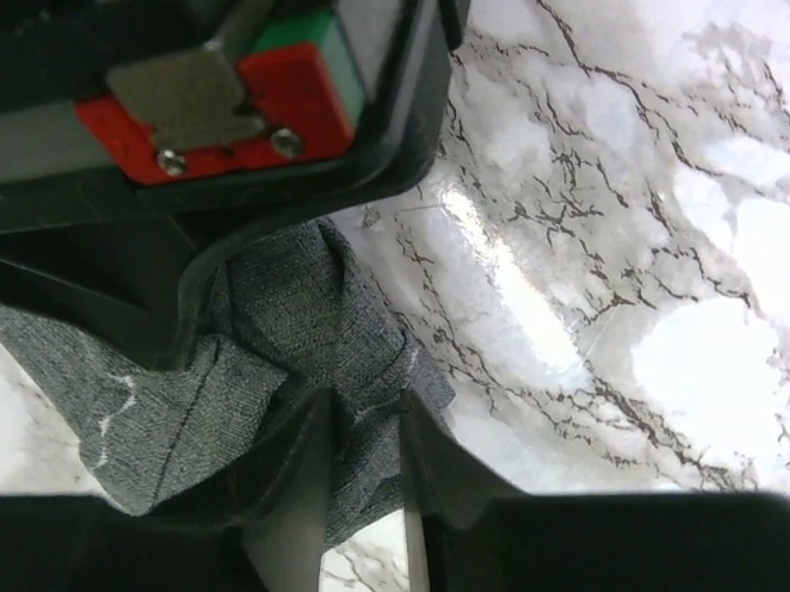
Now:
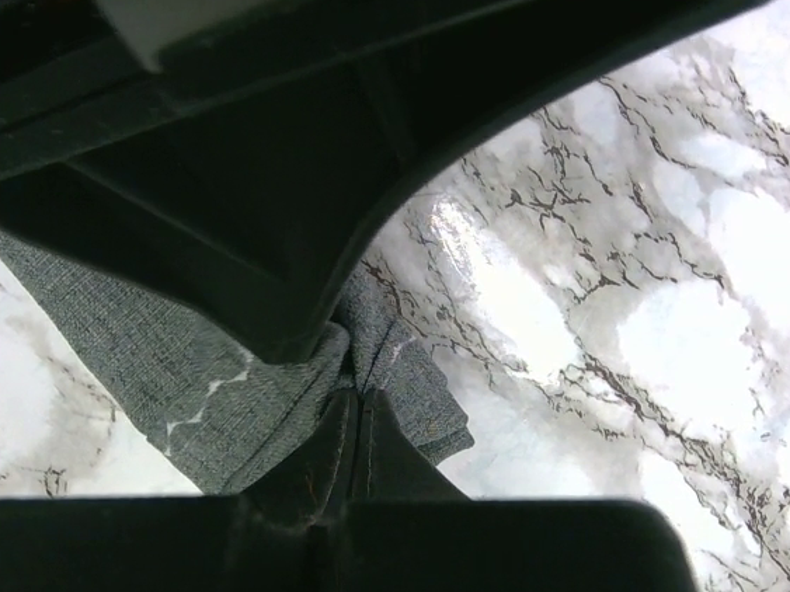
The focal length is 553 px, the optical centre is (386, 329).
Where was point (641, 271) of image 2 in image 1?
[659, 289]
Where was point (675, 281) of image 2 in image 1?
[696, 299]
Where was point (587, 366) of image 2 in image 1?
[597, 391]
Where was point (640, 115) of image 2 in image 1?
[661, 118]
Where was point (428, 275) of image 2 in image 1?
[424, 295]
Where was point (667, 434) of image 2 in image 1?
[683, 461]
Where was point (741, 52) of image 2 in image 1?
[778, 44]
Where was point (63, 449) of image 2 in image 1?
[40, 477]
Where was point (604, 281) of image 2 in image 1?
[617, 300]
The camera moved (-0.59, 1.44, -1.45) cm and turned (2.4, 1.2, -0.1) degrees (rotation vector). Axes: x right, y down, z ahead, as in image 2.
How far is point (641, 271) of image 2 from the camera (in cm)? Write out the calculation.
Same point in image 1: (659, 289)
Lens distortion: small
Without the rotation = (659, 289) rotated by (-2.4, -1.2, 0.1) degrees = (644, 313)
Parallax in y = 313 - 271 = 42 px
Pixels from centre = 313 - 329 = -16 px
Depth = (focal length * move down - pixels from centre * move ahead) / parallax = (553 * 1.44 - (-16) * (-1.45)) / 42 = (796.32 - 23.2) / 42 = 773.12 / 42 = 18.4 cm
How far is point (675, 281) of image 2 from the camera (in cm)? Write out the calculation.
Same point in image 1: (696, 299)
Lens distortion: small
Without the rotation = (696, 299) rotated by (-2.4, -1.2, 0.1) degrees = (681, 323)
Parallax in y = 323 - 281 = 42 px
Pixels from centre = 323 - 329 = -6 px
Depth = (focal length * move down - pixels from centre * move ahead) / parallax = (553 * 1.44 - (-6) * (-1.45)) / 42 = (796.32 - 8.7) / 42 = 787.62 / 42 = 18.8 cm
